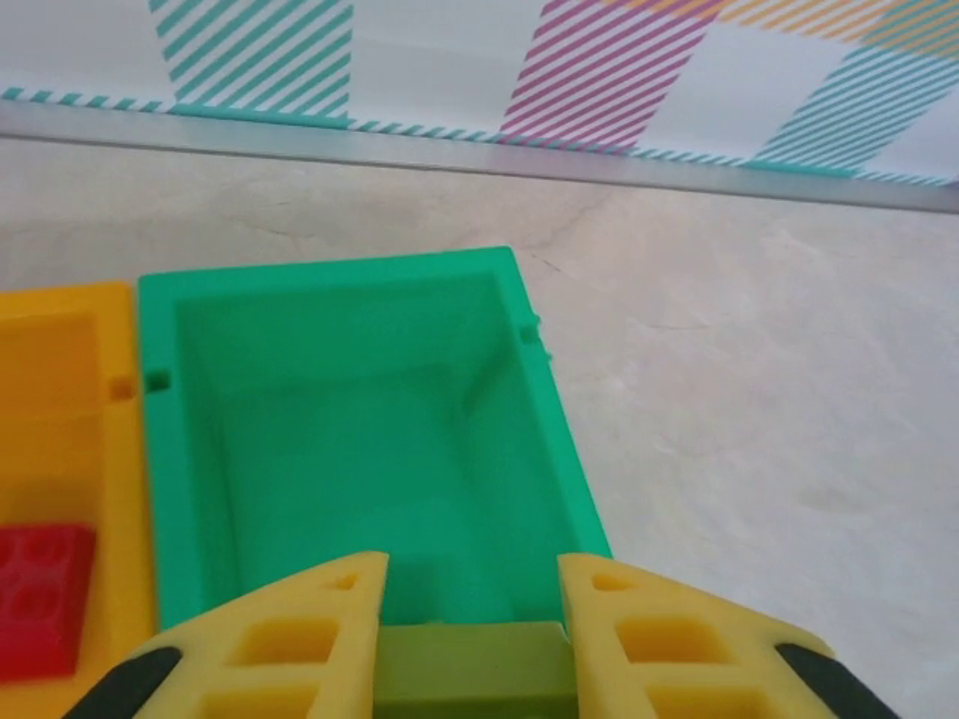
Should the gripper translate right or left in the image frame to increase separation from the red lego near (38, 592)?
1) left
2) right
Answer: 2)
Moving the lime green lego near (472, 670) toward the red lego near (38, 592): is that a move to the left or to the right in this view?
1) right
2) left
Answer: 2)
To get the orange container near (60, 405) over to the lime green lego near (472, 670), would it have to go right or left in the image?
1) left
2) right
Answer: 2)
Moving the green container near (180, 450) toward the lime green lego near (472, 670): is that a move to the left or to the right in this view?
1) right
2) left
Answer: 1)
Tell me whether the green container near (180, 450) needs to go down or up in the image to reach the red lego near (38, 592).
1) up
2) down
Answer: 2)
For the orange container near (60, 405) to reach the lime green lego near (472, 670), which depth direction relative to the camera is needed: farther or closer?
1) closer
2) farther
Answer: 1)
